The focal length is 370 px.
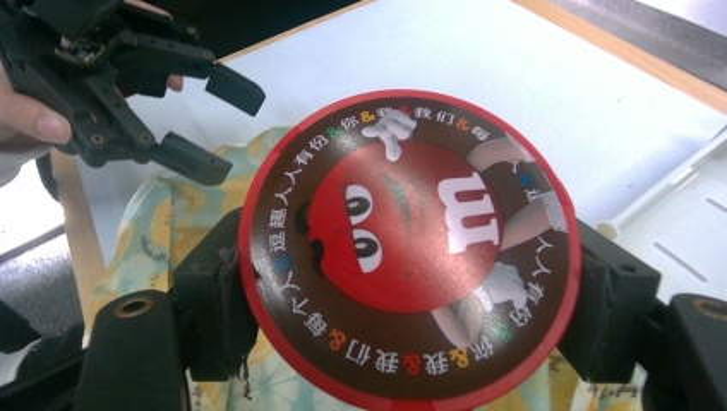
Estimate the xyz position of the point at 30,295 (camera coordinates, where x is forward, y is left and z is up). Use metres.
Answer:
(1.017, 0.914, -0.249)

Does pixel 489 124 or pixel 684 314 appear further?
pixel 489 124

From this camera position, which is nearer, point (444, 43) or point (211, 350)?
point (211, 350)

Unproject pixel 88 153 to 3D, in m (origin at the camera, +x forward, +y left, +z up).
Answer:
(0.196, 0.145, 0.027)

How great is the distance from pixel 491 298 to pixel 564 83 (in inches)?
14.33

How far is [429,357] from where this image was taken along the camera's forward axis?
66 millimetres

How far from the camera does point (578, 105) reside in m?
0.343

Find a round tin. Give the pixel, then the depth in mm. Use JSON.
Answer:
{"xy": [408, 245], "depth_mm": 74}

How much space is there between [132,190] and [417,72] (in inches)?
11.39

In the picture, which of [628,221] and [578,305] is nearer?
[578,305]

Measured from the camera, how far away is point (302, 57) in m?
0.409

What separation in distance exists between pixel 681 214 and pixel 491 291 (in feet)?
0.948

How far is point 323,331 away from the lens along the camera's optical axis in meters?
0.068

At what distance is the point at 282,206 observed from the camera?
0.077 metres

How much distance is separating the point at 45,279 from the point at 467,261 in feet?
4.405

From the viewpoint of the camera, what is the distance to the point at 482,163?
81 millimetres

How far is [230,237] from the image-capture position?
0.264 ft

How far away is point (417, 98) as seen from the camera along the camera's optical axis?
3.35 inches
